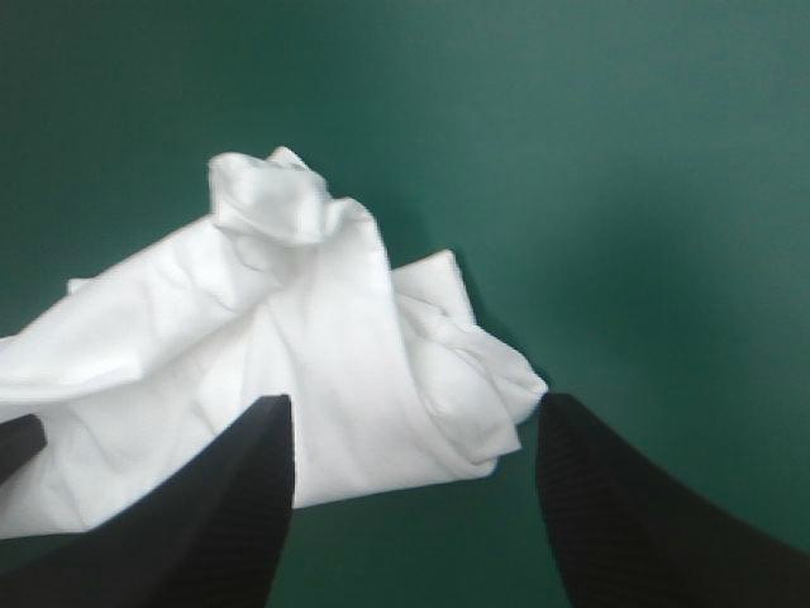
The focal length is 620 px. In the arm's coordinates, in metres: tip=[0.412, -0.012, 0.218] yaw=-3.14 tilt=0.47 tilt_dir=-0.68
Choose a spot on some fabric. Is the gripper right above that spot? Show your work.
Fabric: pixel (271, 297)
Spot straight below the gripper: (531, 335)
Offset right in the image ≈ -0.099 m
Offset up in the image ≈ 0.013 m
Image right, in the arm's axes = (cos(yaw), sin(yaw)) = (cos(-3.14), sin(-3.14)) = (-1.000, -0.002)
Image up, in the arm's axes = (-sin(yaw), cos(yaw)) = (0.002, -1.000)
Move = offset right · image right + offset up · image up = -0.099 · (-1.000, -0.002) + 0.013 · (0.002, -1.000) = (0.099, -0.013) m
New position = tip + move = (0.412, -0.012) + (0.099, -0.013) = (0.511, -0.025) m
Length of the move = √(0.099² + (-0.013)²) = 0.100 m
Lined up (within 0.02 m)? 0.100 ≥ 0.02, so no
